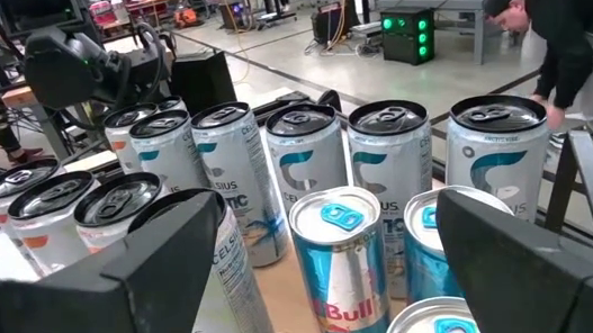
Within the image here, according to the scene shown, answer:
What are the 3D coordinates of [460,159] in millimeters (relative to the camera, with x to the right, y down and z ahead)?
(100, -5, 222)

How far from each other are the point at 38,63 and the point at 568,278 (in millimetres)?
431

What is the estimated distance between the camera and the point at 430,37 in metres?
3.197

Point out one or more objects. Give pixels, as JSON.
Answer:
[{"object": "person", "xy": [576, 17]}]

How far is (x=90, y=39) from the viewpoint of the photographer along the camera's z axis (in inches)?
15.42

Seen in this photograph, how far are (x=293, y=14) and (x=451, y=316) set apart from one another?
18.417 feet

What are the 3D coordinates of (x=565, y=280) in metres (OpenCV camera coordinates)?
(0.047, 0.020, 0.064)

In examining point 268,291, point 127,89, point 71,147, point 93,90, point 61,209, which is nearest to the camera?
point 61,209

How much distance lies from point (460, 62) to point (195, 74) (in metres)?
2.195

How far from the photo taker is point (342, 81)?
318.2 cm

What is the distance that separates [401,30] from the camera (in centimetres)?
325.7

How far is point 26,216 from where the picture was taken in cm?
22.4

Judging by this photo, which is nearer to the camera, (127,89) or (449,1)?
(127,89)

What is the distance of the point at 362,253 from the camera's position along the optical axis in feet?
0.627

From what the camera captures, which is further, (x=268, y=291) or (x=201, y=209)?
(x=268, y=291)

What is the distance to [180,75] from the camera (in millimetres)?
2656

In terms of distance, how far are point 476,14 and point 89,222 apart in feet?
11.004

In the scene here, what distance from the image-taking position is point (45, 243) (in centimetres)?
22.8
